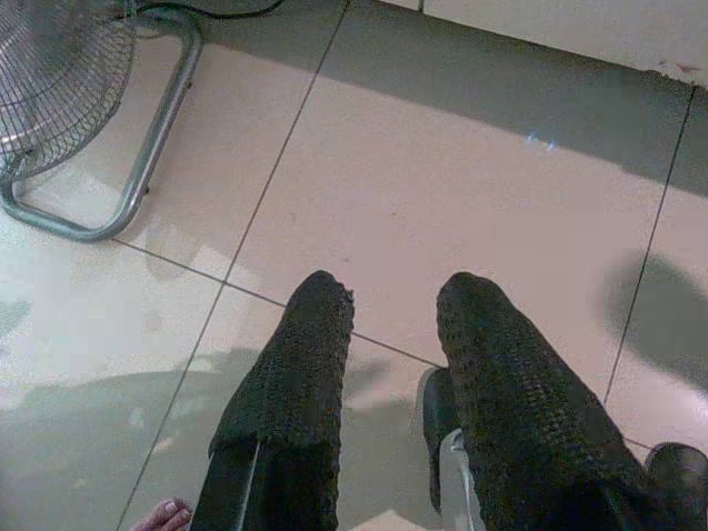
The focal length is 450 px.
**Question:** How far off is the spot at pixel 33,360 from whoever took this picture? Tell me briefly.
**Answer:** I'd say 27.6 in.

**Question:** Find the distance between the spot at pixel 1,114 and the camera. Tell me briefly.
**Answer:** 20.5 in.

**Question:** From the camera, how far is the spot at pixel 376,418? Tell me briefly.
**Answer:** Roughly 25.0 in.

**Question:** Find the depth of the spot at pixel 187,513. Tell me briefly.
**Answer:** 24.6 in from the camera.

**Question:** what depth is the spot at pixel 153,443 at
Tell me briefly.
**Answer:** Maybe 26.0 in.

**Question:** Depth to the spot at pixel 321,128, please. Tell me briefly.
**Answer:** Around 28.3 in.

